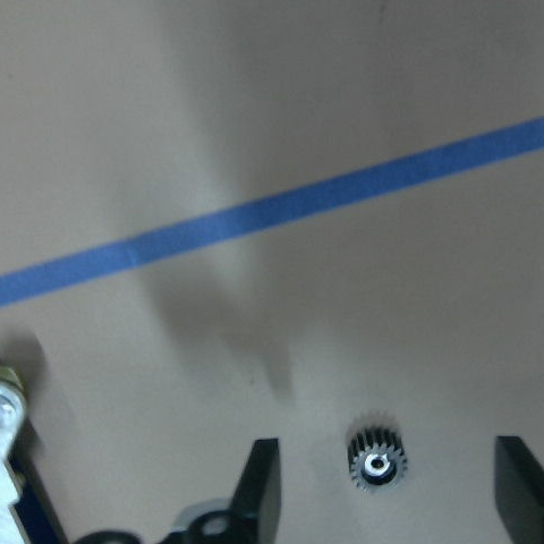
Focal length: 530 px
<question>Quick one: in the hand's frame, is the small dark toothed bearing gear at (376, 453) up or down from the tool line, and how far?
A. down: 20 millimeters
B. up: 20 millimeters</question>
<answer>A</answer>
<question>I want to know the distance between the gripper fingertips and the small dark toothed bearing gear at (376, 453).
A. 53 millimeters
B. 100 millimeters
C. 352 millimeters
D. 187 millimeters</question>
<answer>A</answer>
